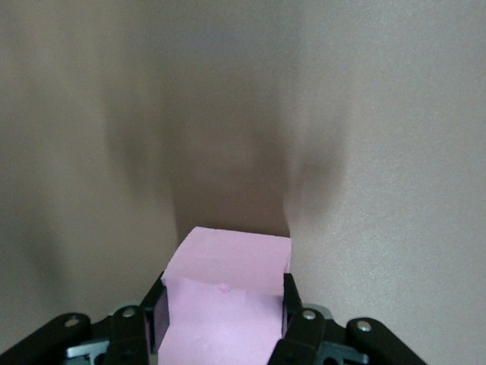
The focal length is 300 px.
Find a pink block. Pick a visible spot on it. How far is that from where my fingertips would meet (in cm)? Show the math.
Where the fingertips would meet: at (226, 297), depth ≈ 16.4 cm
Pink block: at (223, 275), depth ≈ 13.7 cm
Ahead = object depth − fingertip depth = 13.7 − 16.4 = -2.7 cm
Right of the fingertips ≈ 0.0 cm
Down from the fingertips ≈ -2.0 cm
Total distance = √(ahead² + right² + down²) = √((-2.7)² + 0.0² + (-2.0)²) = 3.4 cm
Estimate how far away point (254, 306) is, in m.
0.129
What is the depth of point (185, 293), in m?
0.133
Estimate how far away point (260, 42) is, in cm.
16.0
